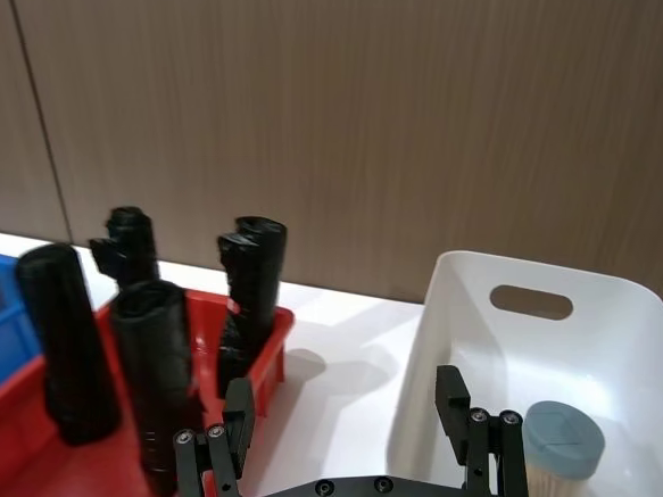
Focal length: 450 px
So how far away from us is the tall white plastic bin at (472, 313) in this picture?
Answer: Close to 474 mm.
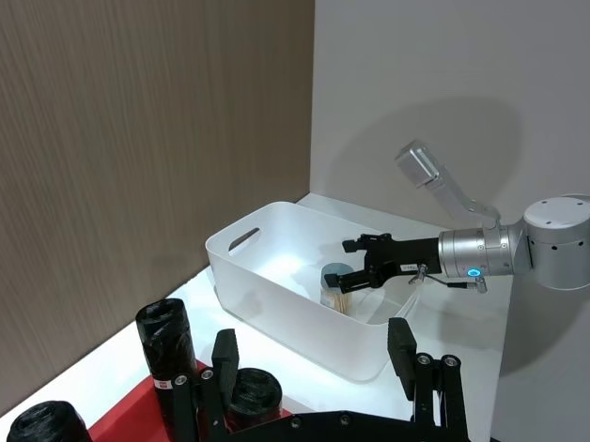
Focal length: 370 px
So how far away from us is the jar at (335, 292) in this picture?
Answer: Close to 527 mm.
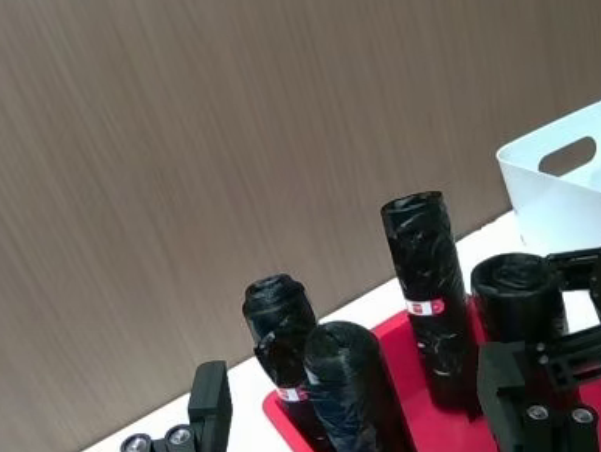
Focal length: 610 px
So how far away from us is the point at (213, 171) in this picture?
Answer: Close to 564 mm.
